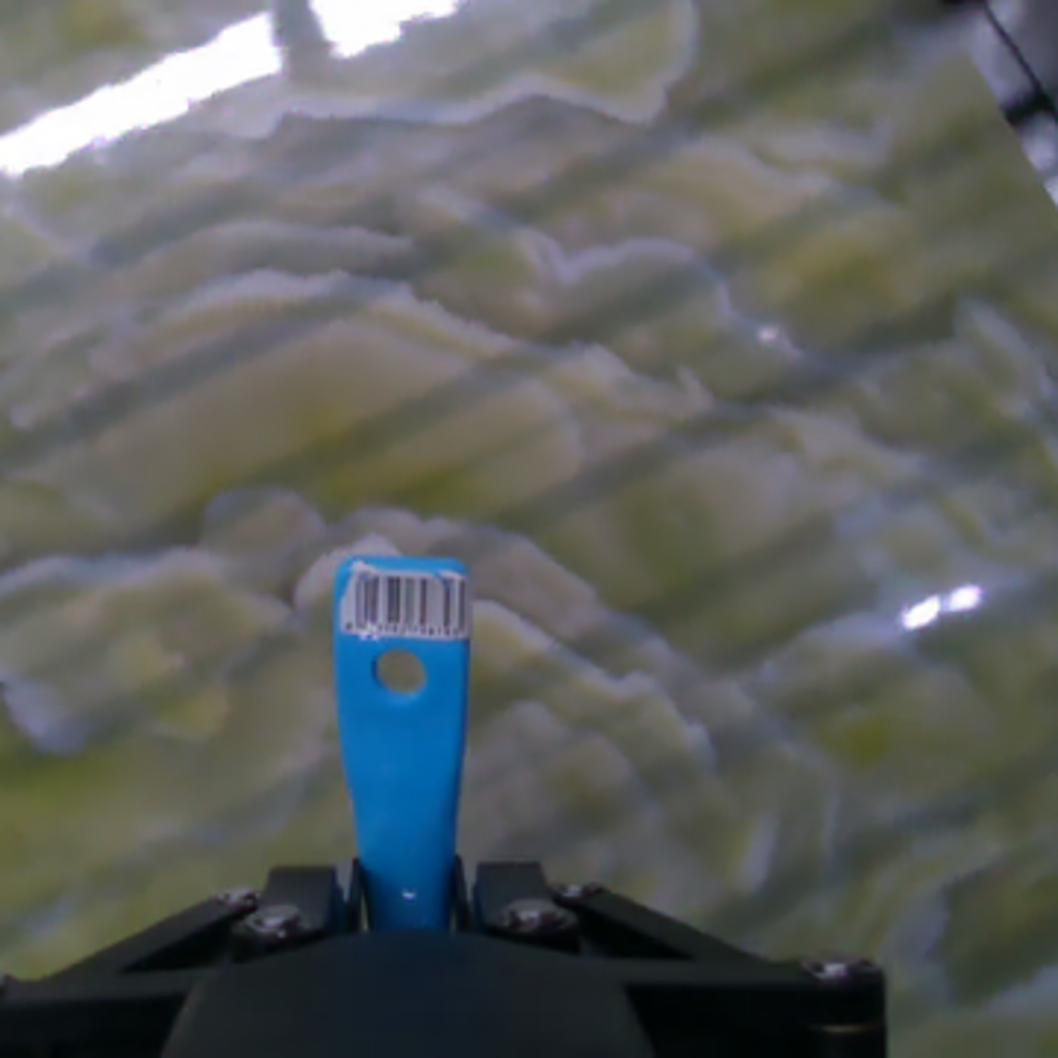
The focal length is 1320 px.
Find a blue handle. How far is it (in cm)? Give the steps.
Pixel: (401, 598)
Edges: (342, 742), (462, 742)
Apparent span = 462 − 342 = 120 px
Real span ≈ 1.4 cm
Depth = focal length × real span ÷ apparent span = 1320 × 1.4 ÷ 120 = 15.4 cm
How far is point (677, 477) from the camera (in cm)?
37.1
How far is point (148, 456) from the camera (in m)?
0.371
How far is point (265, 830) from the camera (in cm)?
35.8
